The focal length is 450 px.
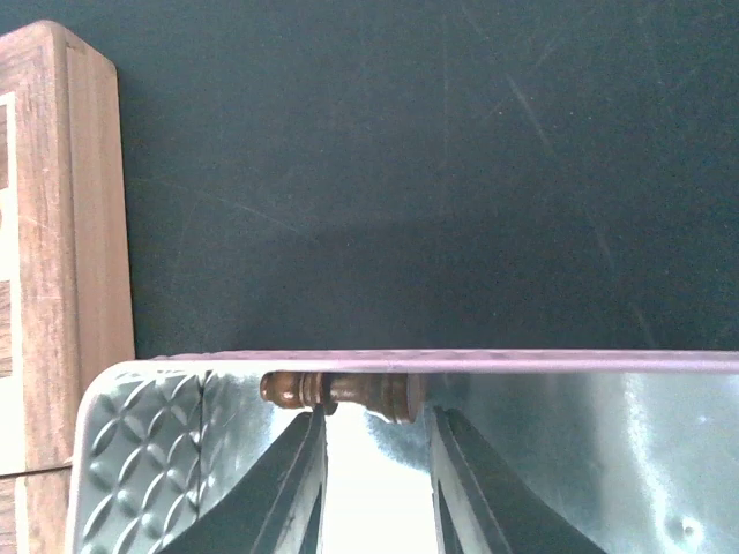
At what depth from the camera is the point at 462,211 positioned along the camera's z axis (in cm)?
12.9

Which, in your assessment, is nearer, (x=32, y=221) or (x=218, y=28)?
(x=32, y=221)

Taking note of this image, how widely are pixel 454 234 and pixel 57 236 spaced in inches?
4.63

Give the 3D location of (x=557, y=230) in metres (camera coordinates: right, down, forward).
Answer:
(0.052, -0.013, 0.122)

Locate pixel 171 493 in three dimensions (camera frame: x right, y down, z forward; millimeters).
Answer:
(-52, 58, 121)

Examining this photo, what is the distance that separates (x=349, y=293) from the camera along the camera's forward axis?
0.441 ft

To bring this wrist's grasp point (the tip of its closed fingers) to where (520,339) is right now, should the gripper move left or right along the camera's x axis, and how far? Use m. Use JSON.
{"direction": "right", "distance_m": 0.039}

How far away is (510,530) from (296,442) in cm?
3.7

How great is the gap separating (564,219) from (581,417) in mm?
52

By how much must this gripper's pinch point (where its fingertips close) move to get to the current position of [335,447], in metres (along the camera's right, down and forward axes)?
(-0.011, 0.015, 0.033)

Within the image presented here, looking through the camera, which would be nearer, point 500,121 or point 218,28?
point 500,121

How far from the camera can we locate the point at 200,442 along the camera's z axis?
0.134 m

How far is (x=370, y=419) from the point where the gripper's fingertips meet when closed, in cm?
3.2

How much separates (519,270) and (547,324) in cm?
1.6

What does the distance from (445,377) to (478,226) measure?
0.043m

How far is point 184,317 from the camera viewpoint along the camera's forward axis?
0.148m

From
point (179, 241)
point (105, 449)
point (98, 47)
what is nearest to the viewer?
point (105, 449)

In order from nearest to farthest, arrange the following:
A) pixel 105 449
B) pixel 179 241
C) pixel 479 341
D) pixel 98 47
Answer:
1. pixel 105 449
2. pixel 479 341
3. pixel 179 241
4. pixel 98 47

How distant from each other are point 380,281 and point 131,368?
0.224 feet

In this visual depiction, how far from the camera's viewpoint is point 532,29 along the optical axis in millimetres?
130

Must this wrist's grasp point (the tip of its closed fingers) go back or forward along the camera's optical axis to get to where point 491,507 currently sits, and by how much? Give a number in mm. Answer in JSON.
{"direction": "back", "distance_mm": 39}

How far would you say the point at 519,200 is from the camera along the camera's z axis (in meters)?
0.125

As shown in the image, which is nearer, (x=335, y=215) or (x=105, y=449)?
(x=105, y=449)

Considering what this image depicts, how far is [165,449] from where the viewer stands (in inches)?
4.71

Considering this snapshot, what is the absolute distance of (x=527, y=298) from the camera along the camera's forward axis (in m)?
0.122

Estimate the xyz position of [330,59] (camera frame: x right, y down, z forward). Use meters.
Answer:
(-0.011, -0.071, 0.146)

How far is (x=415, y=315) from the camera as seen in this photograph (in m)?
0.129
